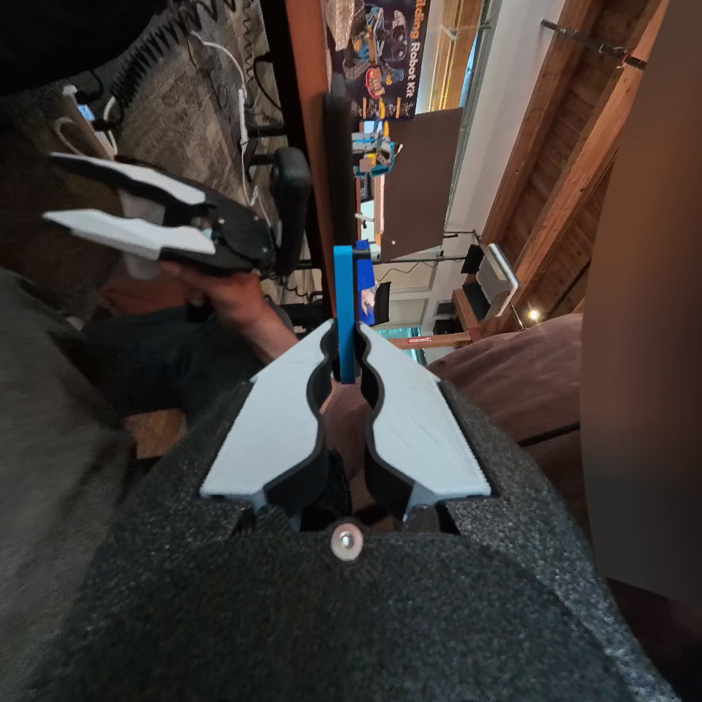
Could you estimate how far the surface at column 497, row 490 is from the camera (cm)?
6.4 cm, roughly.
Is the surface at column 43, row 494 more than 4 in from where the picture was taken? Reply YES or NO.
YES
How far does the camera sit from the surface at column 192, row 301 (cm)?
30.1 cm.
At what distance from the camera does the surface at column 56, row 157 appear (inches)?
Roughly 8.1 in.
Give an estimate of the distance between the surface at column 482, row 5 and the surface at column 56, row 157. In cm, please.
They're about 484.8 cm apart.
